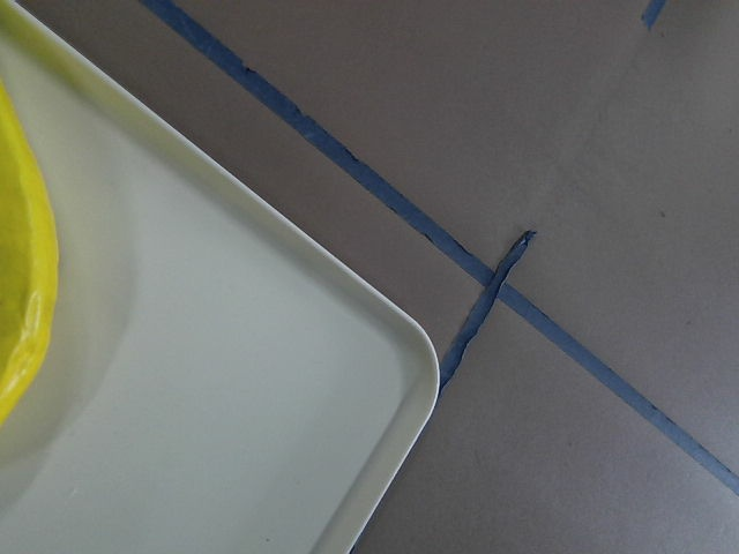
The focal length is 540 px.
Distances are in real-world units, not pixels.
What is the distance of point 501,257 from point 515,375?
0.065 metres

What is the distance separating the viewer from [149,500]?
0.221m

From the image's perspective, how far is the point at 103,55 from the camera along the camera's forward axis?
8.79 inches

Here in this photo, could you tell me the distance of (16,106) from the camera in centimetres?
21.0

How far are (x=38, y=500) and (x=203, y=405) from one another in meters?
0.069

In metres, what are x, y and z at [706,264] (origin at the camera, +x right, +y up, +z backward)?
(0.222, 0.010, -0.354)

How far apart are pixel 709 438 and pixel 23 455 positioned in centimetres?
38.3

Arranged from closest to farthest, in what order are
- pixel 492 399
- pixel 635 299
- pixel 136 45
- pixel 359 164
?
pixel 136 45, pixel 359 164, pixel 492 399, pixel 635 299

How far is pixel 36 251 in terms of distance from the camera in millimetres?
188

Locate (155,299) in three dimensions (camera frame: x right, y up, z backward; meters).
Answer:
(-0.090, -0.008, -0.225)

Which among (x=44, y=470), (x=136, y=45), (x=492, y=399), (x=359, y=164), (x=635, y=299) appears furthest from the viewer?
(x=635, y=299)

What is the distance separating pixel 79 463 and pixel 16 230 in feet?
0.308

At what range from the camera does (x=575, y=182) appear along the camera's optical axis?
315 millimetres

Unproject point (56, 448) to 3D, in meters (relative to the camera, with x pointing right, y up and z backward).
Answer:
(-0.123, -0.066, -0.209)

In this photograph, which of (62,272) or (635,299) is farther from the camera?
(635,299)

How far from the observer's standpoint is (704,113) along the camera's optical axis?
1.179ft

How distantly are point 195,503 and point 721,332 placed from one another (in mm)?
338

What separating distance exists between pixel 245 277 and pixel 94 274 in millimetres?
60

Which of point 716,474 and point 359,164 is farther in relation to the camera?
point 716,474

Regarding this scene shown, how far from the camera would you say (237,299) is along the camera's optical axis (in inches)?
9.33

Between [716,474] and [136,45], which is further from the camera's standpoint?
[716,474]

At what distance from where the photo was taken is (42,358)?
7.78 inches

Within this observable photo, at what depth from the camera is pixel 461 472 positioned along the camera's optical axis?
27.7 centimetres
